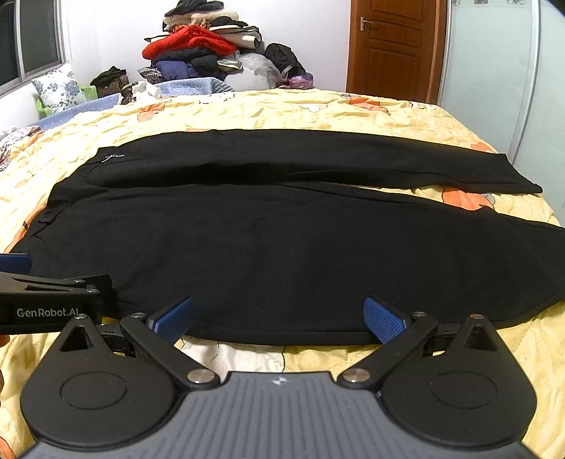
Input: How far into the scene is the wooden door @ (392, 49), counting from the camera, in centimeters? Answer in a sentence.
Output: The estimated depth of the wooden door @ (392, 49) from the camera is 179.4 cm.
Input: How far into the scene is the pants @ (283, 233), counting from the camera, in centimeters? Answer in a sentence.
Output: The estimated depth of the pants @ (283, 233) from the camera is 23.6 cm.
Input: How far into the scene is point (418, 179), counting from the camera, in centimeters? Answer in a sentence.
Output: The estimated depth of point (418, 179) from the camera is 29.3 cm.
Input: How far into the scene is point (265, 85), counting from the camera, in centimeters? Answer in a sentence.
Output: The estimated depth of point (265, 85) from the camera is 175.6 cm.
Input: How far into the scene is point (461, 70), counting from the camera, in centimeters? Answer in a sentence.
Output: The estimated depth of point (461, 70) from the camera is 84.9 cm.
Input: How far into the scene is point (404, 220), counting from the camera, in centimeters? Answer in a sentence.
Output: The estimated depth of point (404, 220) from the camera is 24.4 cm.
